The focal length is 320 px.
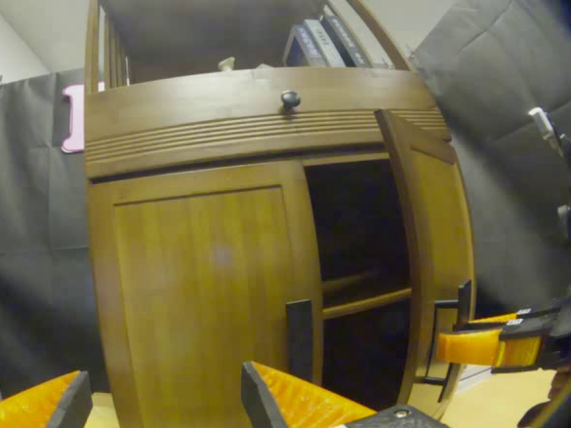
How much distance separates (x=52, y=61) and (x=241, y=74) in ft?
10.103

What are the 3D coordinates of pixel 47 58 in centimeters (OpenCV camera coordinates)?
(-213.6, -183.2, 205.0)

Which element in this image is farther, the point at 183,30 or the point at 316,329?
the point at 183,30

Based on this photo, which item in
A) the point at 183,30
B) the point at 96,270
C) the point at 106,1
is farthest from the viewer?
the point at 183,30

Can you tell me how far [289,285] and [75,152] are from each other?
0.974 metres

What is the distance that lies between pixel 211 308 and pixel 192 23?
0.861m

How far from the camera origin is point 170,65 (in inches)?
34.60

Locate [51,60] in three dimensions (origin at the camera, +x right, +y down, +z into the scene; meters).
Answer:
(-2.110, -1.812, 2.087)

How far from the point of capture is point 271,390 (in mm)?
124

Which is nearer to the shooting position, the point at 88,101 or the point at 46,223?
the point at 88,101

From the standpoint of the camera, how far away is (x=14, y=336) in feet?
2.174

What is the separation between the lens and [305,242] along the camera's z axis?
0.403 meters

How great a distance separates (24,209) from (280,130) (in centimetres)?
94.4

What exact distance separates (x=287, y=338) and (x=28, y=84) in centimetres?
151.5

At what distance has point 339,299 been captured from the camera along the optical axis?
480 mm

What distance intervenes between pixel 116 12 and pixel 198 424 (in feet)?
3.496

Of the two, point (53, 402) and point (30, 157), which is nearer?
point (53, 402)

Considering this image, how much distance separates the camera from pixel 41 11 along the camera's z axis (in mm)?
1525

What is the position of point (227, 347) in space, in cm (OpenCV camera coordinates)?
(-6.0, 19.0, 35.7)

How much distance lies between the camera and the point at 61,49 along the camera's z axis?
2.014m

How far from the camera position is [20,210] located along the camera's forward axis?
0.776 meters

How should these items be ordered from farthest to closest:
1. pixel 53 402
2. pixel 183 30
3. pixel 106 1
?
pixel 183 30, pixel 106 1, pixel 53 402

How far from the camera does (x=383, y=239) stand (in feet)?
2.437
